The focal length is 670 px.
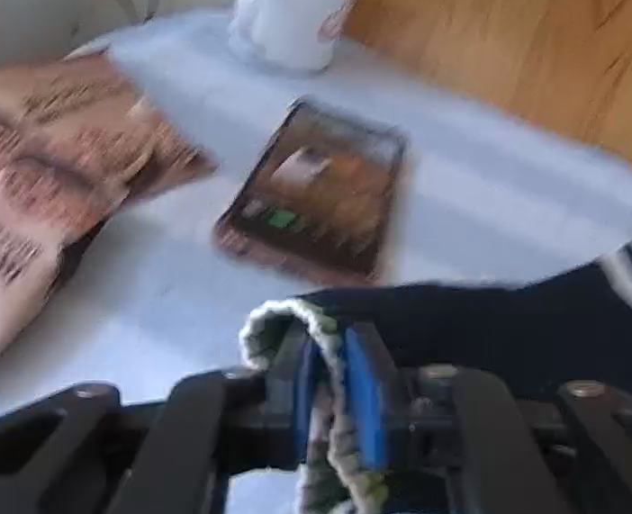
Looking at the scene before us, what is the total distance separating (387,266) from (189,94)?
0.17 metres

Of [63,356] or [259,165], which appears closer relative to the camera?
[63,356]

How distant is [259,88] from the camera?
0.43m

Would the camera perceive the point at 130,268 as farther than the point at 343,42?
No

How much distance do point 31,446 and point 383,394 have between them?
54mm

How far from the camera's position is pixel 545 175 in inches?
18.42

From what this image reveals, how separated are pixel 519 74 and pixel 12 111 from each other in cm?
41.5

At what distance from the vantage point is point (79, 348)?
9.20 inches

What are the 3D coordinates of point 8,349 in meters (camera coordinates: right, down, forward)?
(-0.110, 0.035, 0.223)

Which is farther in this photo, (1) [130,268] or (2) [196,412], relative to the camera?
(1) [130,268]

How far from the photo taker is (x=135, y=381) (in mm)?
232

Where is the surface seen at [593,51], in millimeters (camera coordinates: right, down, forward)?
(235, -170, 516)

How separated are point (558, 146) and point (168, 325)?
0.40 metres

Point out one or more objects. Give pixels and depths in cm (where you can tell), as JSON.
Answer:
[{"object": "small navy sweater", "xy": [548, 322]}, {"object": "white mug", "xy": [290, 16], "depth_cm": 44.0}, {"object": "phone", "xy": [317, 205], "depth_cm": 33.2}, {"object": "pale blue striped cloth", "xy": [503, 187], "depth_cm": 42.8}]

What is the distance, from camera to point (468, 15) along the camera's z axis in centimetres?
53.0

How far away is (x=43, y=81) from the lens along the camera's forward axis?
321mm

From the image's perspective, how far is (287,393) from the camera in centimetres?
10.5

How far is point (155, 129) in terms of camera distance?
1.092ft
